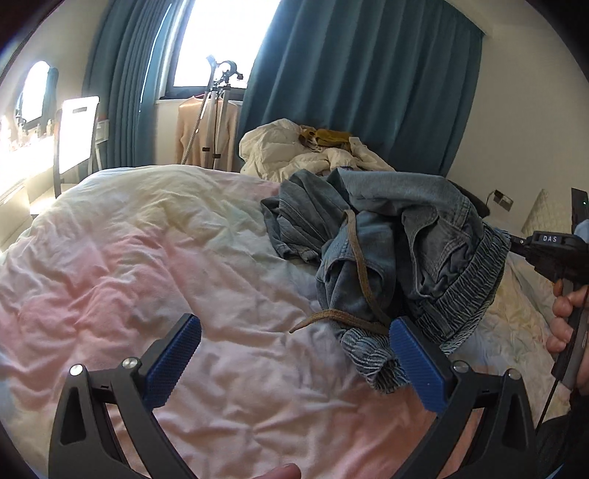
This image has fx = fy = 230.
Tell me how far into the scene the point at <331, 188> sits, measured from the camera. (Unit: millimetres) 408 millimetres
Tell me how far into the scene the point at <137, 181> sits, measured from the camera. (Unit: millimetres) 386 millimetres
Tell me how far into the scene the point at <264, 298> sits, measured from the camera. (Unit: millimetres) 283 millimetres
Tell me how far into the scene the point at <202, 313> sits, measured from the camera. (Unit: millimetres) 242 millimetres
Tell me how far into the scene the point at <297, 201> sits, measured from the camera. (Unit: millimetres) 421 millimetres
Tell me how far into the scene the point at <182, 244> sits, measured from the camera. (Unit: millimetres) 310 millimetres
